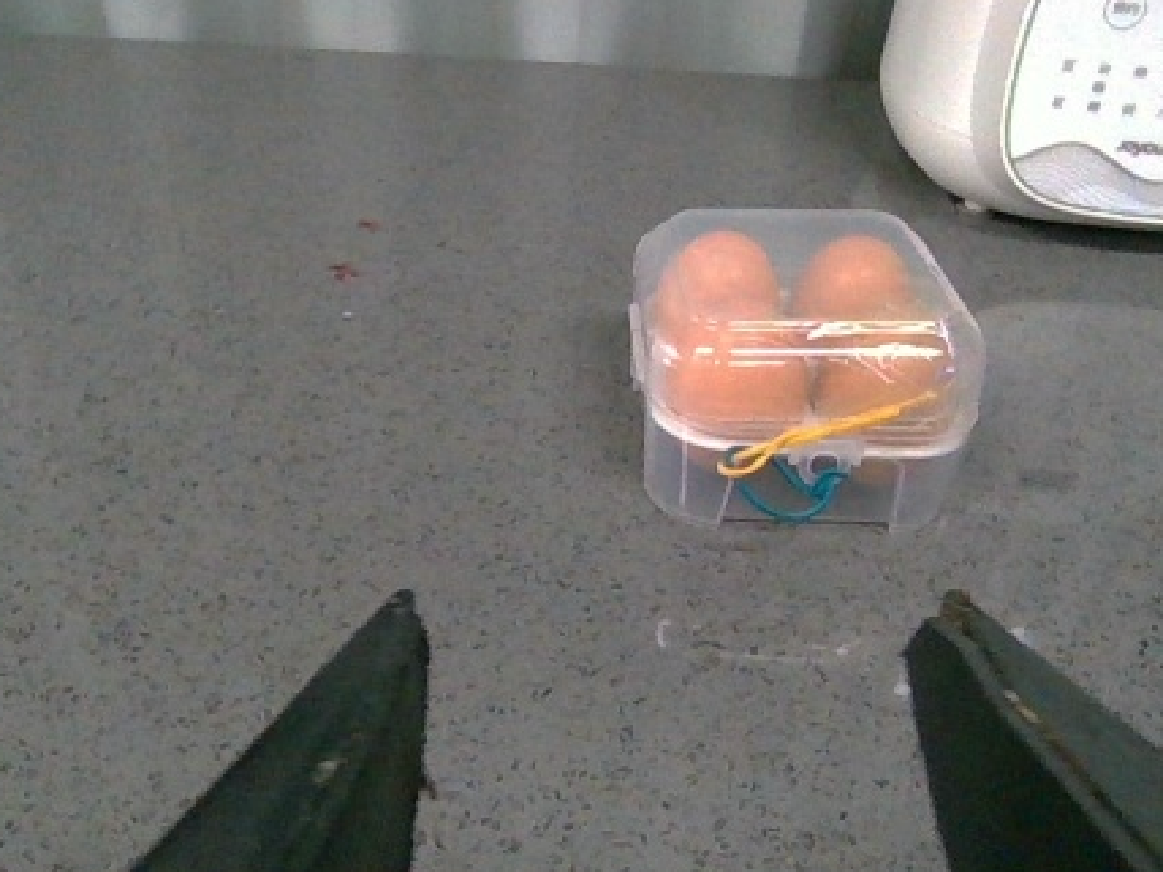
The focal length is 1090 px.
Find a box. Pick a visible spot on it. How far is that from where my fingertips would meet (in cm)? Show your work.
Where the fingertips would meet: pixel (661, 630), depth ≈ 10.2 cm
Box: pixel (805, 343), depth ≈ 30.7 cm
Ahead = object depth - fingertip depth = 30.7 - 10.2 = 20.5 cm
Right of the fingertips ≈ 5.9 cm
Down from the fingertips ≈ -3.8 cm
Distance = √(ahead² + right² + down²) = √(20.5² + 5.9² + (-3.8)²) = 21.7 cm
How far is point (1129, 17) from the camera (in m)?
0.456
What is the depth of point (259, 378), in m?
0.388
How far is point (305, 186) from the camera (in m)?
0.540
